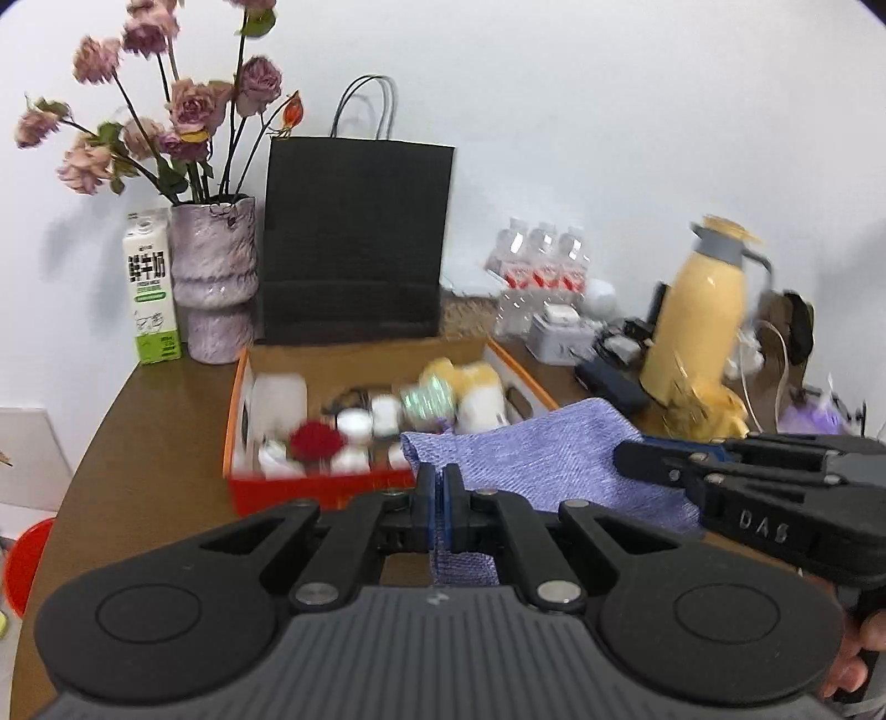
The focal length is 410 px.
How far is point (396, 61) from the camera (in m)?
0.507
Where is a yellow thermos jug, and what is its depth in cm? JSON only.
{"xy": [697, 310], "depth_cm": 53.3}
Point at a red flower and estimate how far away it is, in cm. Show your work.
Location: (316, 440)
Endpoints: (294, 460), (333, 426)
Span in pixels = sqrt((333 - 294)**2 + (460 - 426)**2) = 52 px
Physical span ~ 5.3 cm
Distance = focal length * physical span / span in pixels = 410 * 5.3 / 52 = 41.8 cm
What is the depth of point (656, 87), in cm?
60.8
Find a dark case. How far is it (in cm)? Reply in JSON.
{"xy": [609, 381], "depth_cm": 60.0}
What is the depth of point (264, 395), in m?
0.441
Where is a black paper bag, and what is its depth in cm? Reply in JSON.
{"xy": [354, 243], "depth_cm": 53.8}
